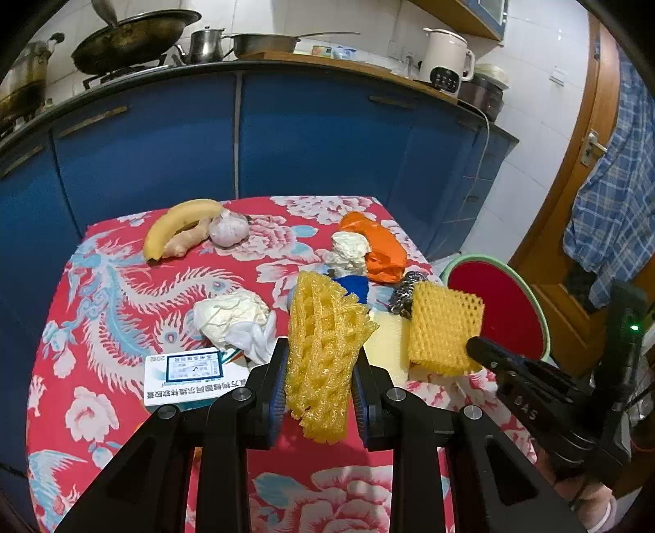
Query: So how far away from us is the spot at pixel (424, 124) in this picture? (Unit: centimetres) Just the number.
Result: 58.8
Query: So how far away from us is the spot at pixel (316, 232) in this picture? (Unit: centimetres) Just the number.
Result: 36.6
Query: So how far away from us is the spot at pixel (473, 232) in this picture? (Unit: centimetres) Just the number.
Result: 124.7
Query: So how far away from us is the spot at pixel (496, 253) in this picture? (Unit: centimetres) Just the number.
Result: 115.5
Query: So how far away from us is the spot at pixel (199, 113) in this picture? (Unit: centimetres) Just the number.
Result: 34.6
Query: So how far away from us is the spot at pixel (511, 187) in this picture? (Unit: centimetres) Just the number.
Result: 95.7
